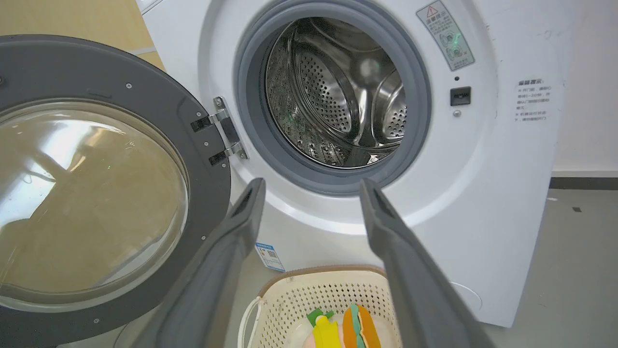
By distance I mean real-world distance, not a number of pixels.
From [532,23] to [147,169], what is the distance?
0.54 metres

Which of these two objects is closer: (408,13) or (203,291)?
(203,291)

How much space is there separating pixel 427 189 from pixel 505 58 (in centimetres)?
20.3

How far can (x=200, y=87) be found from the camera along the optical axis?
46.6 cm

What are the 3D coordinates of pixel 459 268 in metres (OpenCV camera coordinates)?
(0.267, 0.167, 0.411)

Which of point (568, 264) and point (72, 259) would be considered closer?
point (72, 259)

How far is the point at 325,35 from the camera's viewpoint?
659 mm

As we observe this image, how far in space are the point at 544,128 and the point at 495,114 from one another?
0.167 ft

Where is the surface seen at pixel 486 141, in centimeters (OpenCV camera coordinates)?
(22.6, -3.9, 29.6)

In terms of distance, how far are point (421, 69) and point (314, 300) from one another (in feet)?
1.73

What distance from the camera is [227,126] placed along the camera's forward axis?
49.5cm

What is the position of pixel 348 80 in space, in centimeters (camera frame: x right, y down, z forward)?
(12.5, -27.8, 72.1)

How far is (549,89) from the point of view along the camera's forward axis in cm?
23.5

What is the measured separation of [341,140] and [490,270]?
53.9 centimetres

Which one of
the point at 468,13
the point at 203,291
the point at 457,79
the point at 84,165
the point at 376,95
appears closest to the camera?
the point at 203,291

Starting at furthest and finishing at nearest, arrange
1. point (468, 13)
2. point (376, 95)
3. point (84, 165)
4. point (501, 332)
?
point (376, 95)
point (501, 332)
point (84, 165)
point (468, 13)

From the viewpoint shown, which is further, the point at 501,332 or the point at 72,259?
the point at 501,332

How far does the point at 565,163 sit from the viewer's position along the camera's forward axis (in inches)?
26.59

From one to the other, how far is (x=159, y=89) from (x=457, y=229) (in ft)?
1.77

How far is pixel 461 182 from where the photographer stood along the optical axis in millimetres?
339

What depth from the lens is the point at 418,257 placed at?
0.07 meters

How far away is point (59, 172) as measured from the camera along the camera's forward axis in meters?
0.33

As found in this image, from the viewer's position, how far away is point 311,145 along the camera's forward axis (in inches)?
28.83
